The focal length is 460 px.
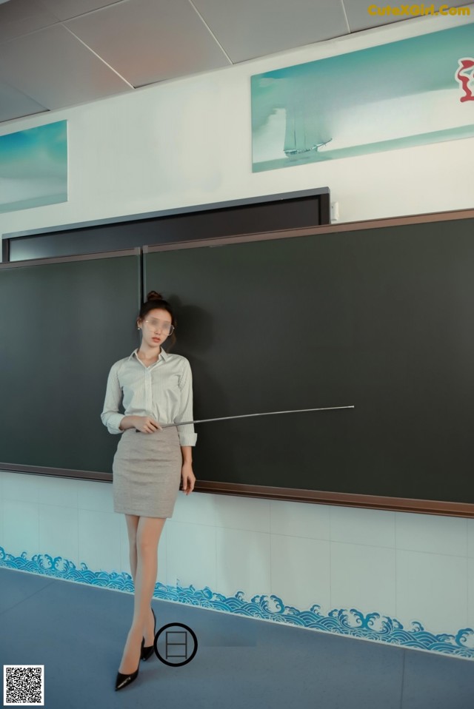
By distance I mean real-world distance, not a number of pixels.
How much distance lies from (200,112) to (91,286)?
1121 mm

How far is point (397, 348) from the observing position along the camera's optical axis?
1.89m

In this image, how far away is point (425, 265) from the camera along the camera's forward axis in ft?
6.13

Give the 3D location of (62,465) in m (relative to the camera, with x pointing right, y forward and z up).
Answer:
(-0.93, 2.49, -0.60)

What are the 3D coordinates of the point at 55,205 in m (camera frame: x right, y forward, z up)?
(-1.14, 2.92, 0.94)

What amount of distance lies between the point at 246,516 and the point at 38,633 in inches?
46.2

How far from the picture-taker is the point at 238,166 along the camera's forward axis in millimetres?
2477

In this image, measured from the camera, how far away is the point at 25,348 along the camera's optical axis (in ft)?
8.48

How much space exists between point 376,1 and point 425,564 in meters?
2.54

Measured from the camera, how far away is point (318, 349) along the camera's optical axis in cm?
202

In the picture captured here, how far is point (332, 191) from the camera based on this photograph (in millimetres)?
2305

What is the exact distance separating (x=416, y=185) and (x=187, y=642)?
7.90ft

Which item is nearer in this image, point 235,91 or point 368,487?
point 368,487

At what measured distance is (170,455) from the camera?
205 cm

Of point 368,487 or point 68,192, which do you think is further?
point 68,192

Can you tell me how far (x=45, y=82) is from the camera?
2648 millimetres

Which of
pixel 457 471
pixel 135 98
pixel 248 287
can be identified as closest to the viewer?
pixel 457 471

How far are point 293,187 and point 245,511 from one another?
5.59 ft

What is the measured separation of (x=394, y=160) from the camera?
2.19 m

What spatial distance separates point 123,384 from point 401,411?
123cm

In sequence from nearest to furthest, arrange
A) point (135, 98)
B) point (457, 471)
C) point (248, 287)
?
point (457, 471) < point (248, 287) < point (135, 98)

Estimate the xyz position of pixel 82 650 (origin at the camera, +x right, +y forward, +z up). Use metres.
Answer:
(-0.72, 2.17, -1.38)
